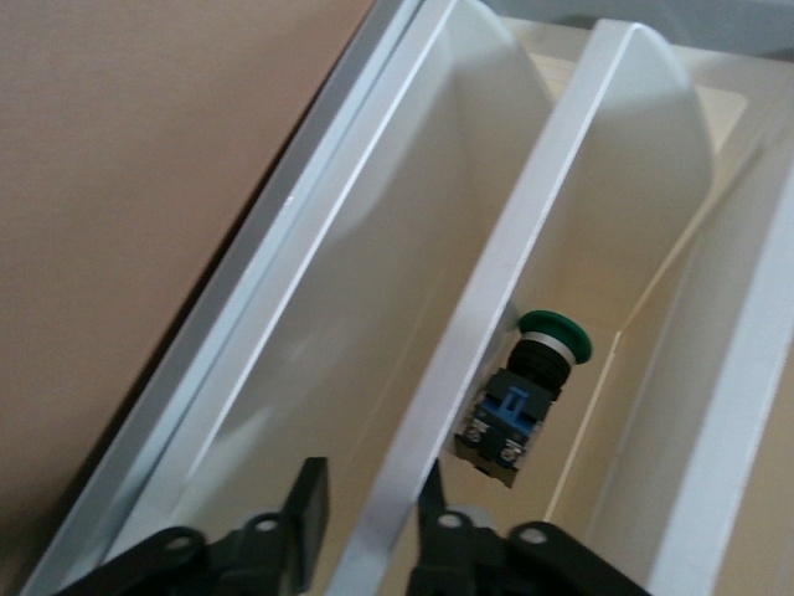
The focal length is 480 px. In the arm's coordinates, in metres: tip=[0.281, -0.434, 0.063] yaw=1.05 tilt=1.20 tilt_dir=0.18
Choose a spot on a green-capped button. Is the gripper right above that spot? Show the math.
Green-capped button: pixel (544, 322)
Spot straight below the gripper: (253, 414)
Offset right in the picture: about 0.115 m
Offset up in the picture: about -0.022 m (measured parallel to the ground, though from here the point appears above the landing spot)
Picture right, in the arm's axes = (cos(yaw), sin(yaw)) = (cos(1.05), sin(1.05)) = (0.498, 0.867)
Picture up, in the arm's axes = (-sin(yaw), cos(yaw)) = (-0.867, 0.498)
Move = offset right * picture right + offset up * picture up = 0.115 * (0.498, 0.867) + (-0.022) * (-0.867, 0.498) = (0.076, 0.089) m
Target = tip + move = (0.281, -0.434) + (0.076, 0.089) = (0.357, -0.345) m
Length of the move = sqrt(0.076^2 + 0.089^2) = 0.117 m
Lined up (within 0.02 m)? 0.117 >= 0.02, so no
